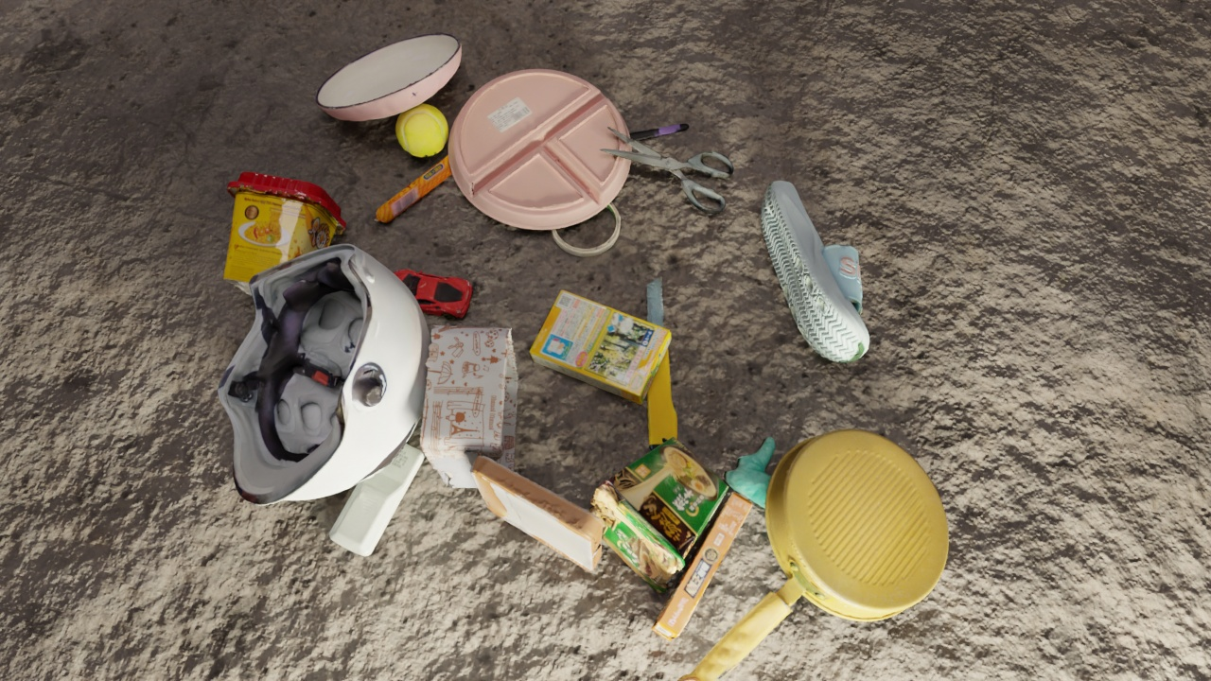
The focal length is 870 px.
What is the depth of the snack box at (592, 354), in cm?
98.7
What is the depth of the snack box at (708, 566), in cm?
88.4
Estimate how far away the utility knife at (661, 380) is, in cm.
99.7
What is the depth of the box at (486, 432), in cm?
86.9
